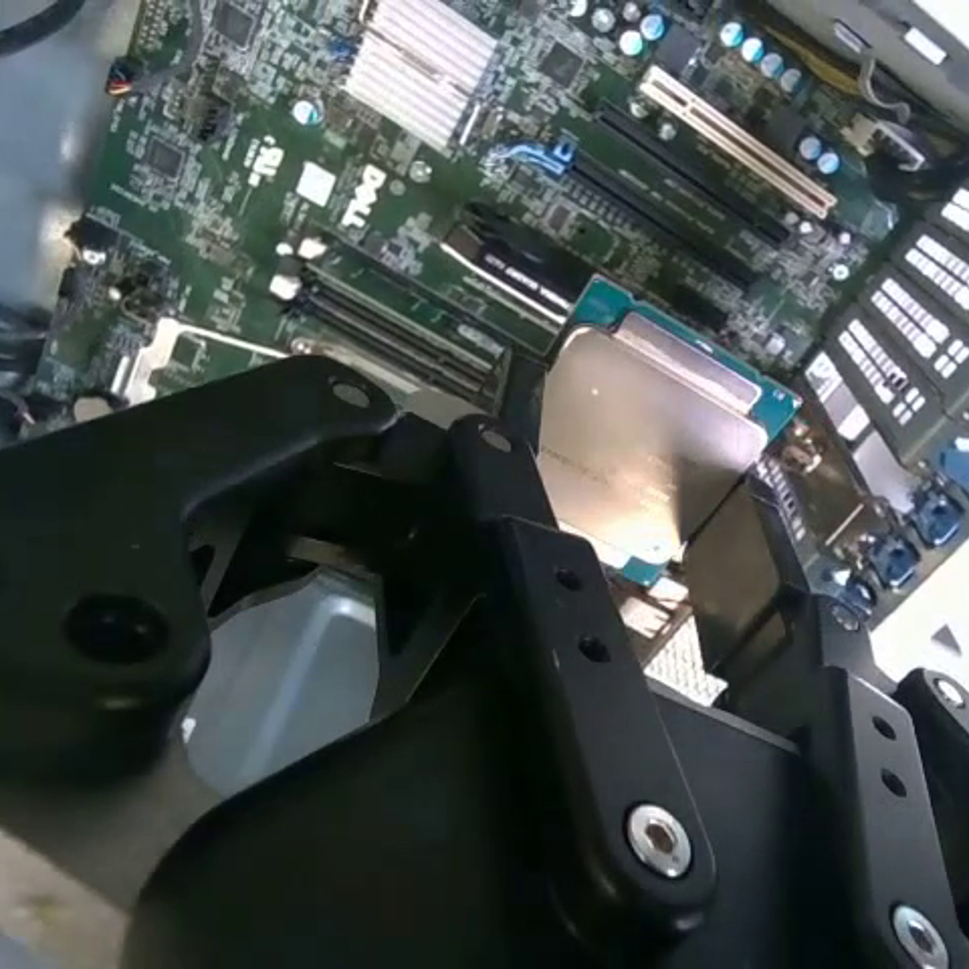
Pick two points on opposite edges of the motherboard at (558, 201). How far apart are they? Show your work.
Physical span ≈ 32.1 cm
Edges: (89, 201), (887, 201)
Apparent span = 887 − 89 = 798 px
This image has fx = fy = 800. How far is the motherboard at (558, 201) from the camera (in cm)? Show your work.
Depth = focal length × physical span ÷ apparent span = 800 × 32.1 ÷ 798 = 32.2 cm
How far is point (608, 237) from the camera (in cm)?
32.6
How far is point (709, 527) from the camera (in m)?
0.152
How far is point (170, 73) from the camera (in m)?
0.294
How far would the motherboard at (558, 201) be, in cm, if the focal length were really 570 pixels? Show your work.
Depth = focal length × physical span ÷ apparent span = 570 × 32.1 ÷ 798 = 22.9 cm
